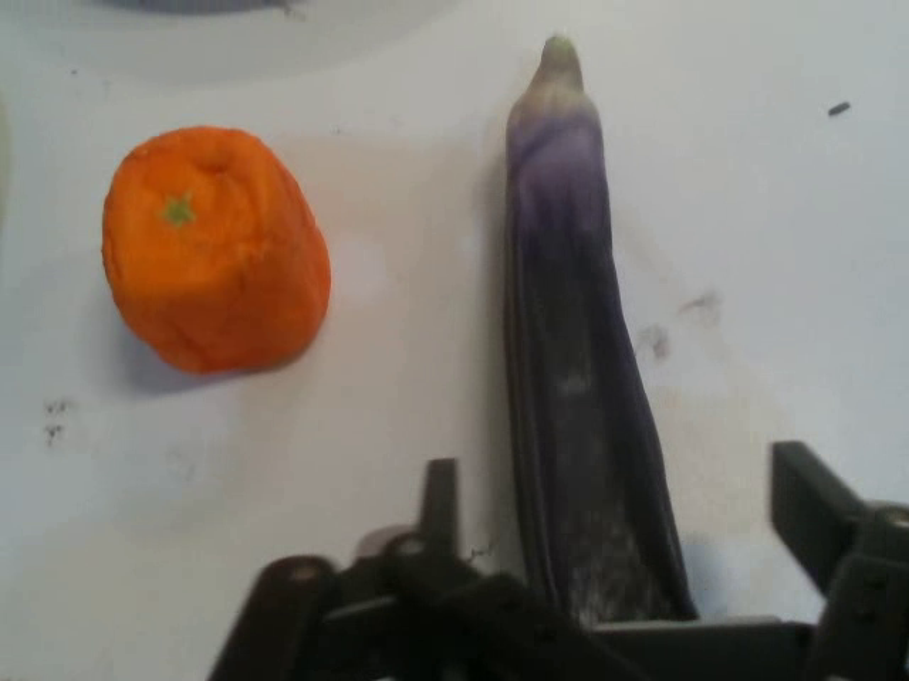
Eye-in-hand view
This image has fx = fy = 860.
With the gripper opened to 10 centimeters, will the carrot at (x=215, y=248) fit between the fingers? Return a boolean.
True
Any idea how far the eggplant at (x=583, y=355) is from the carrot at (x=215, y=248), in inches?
Roughly 4.0 inches in a straight line.
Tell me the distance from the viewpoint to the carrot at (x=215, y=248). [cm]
Somewhere near 22.0 centimeters.
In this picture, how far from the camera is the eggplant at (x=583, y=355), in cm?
The camera is 23.6 centimeters from the eggplant at (x=583, y=355).
